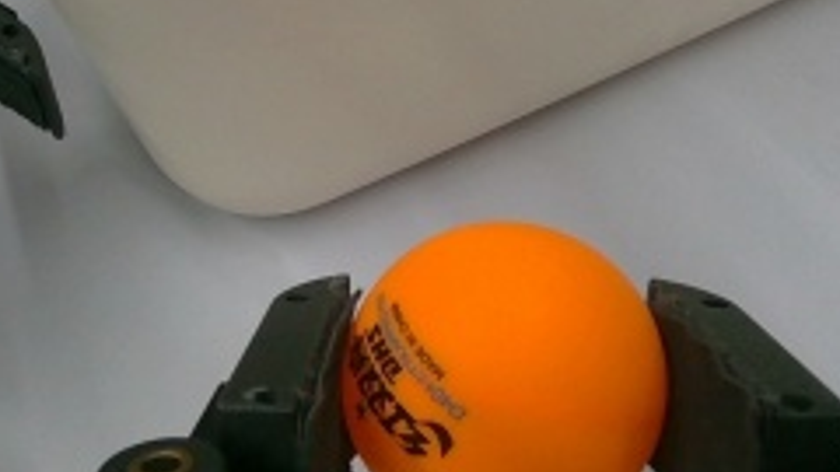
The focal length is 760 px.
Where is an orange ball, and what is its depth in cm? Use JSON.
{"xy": [502, 375], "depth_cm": 6.6}
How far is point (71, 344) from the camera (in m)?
0.185
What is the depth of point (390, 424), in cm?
7.0
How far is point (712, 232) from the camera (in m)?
0.183
